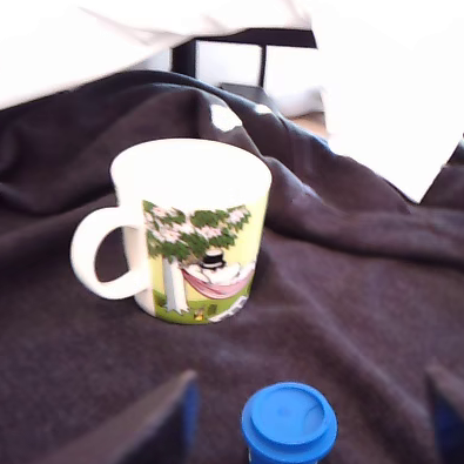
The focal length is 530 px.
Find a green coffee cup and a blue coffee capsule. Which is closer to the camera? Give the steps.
Green coffee cup: at (193, 228), depth ≈ 25.6 cm
Blue coffee capsule: at (289, 439), depth ≈ 18.9 cm
Depths: 18.9 < 25.6
Closer: blue coffee capsule
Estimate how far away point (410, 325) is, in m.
0.32
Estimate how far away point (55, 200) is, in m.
0.37
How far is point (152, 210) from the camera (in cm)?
25.2
